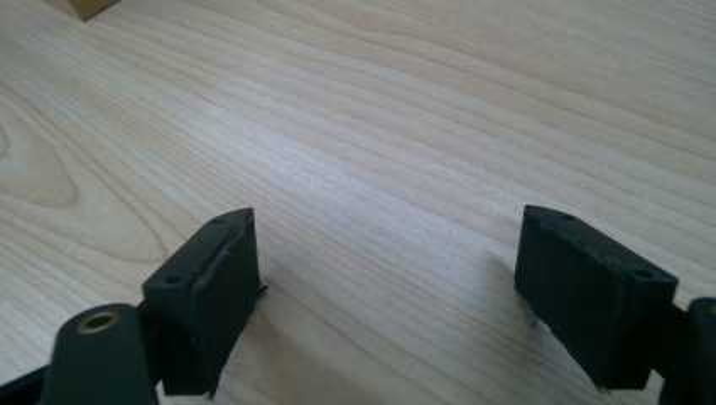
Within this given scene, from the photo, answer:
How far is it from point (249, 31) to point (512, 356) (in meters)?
0.157

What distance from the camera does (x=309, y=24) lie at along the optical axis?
0.160 m

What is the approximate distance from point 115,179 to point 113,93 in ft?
0.138

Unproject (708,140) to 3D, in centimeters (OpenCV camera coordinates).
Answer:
(12.4, -2.2, 12.9)

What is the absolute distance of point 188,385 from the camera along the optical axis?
0.062 metres

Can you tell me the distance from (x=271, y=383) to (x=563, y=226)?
7.7cm

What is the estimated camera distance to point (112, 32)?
6.21 inches

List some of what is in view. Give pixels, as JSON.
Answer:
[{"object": "box", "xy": [86, 9]}]

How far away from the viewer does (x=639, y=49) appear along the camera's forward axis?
0.152 meters

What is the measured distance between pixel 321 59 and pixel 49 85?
106 mm

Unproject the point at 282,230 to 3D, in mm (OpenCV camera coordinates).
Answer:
(-22, 8, 112)

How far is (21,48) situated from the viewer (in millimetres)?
153

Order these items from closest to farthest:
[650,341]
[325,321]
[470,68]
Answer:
[650,341] → [325,321] → [470,68]

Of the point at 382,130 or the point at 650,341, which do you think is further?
the point at 382,130

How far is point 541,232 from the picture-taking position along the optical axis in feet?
0.262

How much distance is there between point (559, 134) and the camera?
0.130 metres

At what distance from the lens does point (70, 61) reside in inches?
5.86

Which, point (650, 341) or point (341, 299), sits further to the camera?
point (341, 299)
